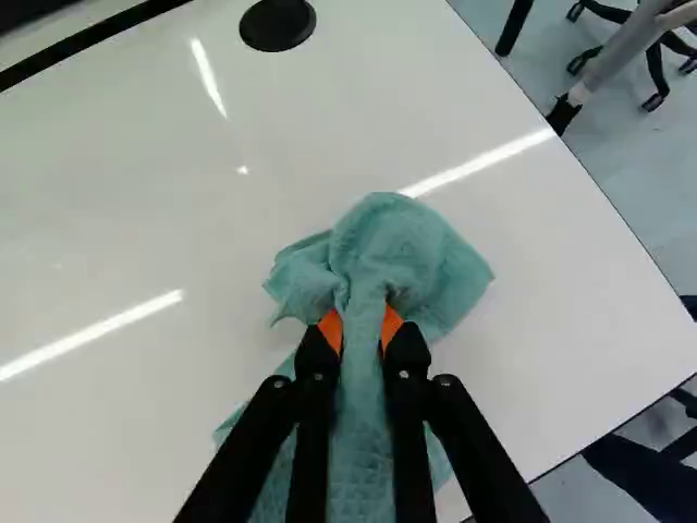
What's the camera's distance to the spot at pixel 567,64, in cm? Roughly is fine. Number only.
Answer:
127
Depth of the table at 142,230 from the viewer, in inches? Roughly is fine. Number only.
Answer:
9
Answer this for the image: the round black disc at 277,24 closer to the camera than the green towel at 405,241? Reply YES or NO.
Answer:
NO
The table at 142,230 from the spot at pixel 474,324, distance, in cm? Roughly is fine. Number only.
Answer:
31
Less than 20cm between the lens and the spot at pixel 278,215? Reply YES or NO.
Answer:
NO
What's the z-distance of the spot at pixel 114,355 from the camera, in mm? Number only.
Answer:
212
